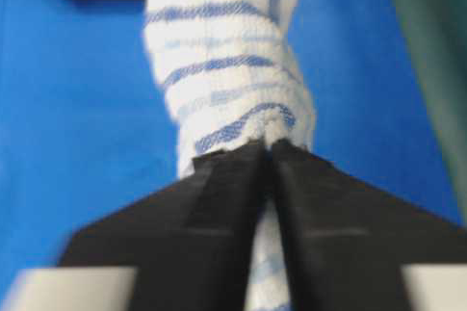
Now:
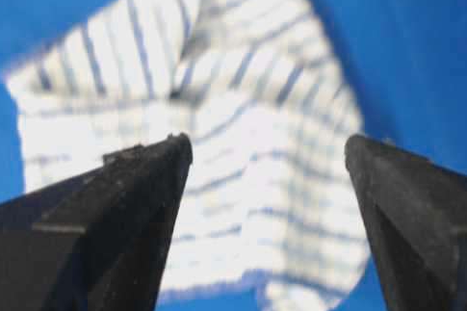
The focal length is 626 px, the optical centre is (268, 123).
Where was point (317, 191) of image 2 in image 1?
out of view
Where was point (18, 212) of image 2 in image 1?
on the gripper
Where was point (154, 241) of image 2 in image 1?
on the gripper
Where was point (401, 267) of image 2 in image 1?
on the gripper
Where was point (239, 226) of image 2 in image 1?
out of view
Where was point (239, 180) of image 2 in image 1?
out of view
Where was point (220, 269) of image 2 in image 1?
out of view
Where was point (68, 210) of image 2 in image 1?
on the gripper
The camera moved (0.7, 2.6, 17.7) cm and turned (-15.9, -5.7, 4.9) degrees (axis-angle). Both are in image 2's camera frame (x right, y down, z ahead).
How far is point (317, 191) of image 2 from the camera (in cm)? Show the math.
In image 1: out of view, so can't triangulate
Depth ≈ 33.7 cm
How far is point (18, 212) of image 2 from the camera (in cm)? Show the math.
In image 1: it moves with the camera, so can't triangulate
Depth ≈ 9.2 cm
